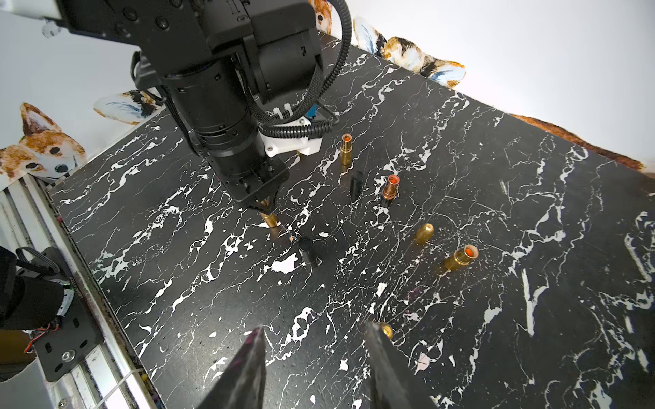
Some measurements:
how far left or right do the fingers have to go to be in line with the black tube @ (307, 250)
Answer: 15 millimeters to the left
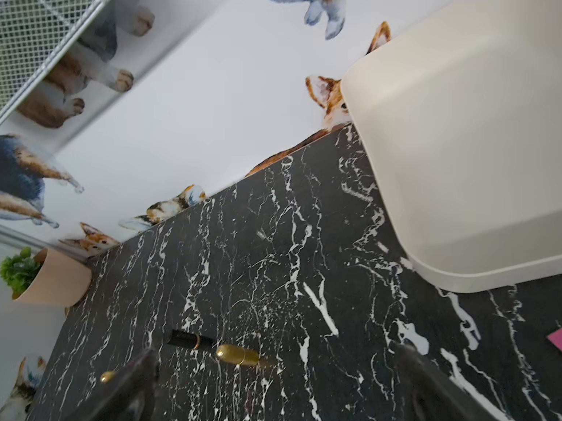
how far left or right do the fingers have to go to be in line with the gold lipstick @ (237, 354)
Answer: 54 millimeters to the left
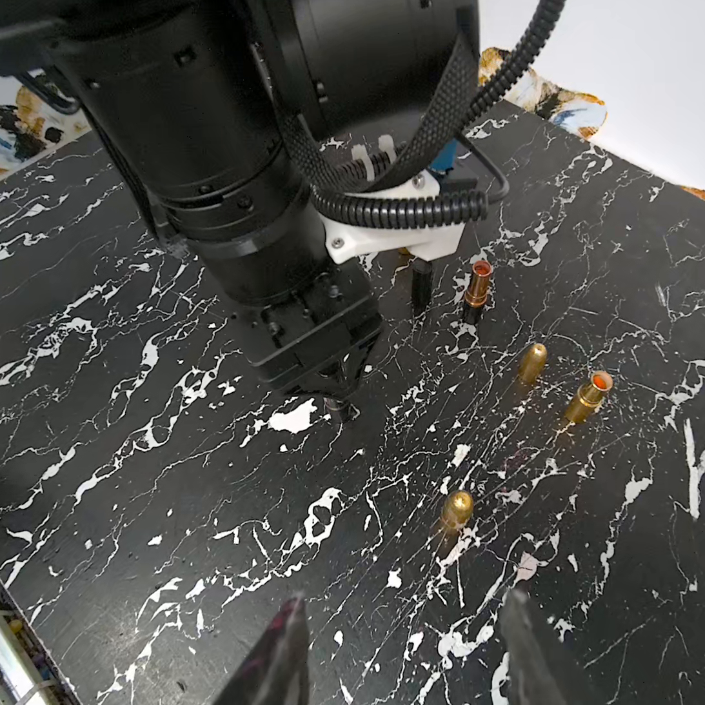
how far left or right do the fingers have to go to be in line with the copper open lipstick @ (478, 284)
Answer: 56 millimeters to the right
